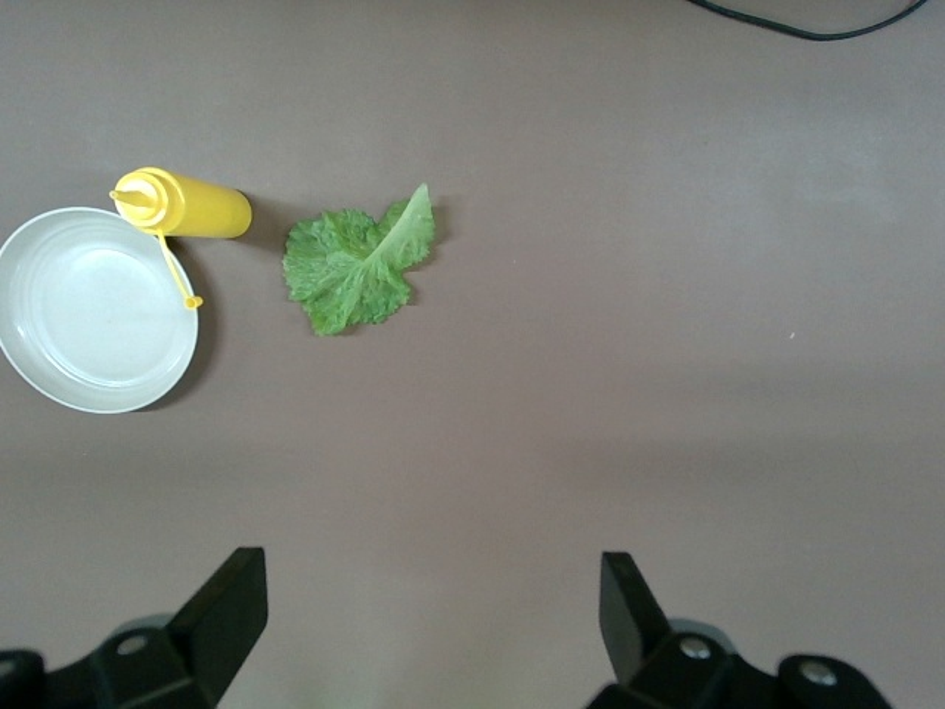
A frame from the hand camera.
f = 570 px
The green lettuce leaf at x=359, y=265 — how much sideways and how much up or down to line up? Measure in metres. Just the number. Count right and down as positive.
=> [-0.095, -0.102]
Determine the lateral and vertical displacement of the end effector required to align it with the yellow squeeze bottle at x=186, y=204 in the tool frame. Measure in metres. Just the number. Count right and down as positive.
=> [-0.200, -0.142]
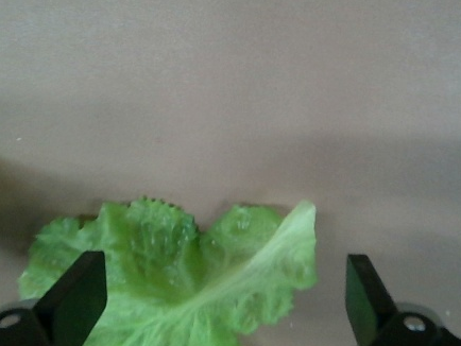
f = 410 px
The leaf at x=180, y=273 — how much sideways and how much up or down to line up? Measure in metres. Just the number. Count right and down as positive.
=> [-0.028, +0.026]
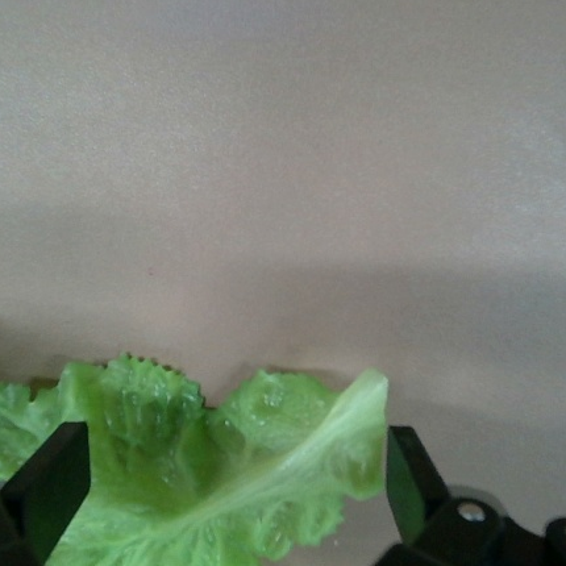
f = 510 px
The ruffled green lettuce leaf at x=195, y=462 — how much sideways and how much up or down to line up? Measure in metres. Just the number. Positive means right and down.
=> [-0.017, +0.013]
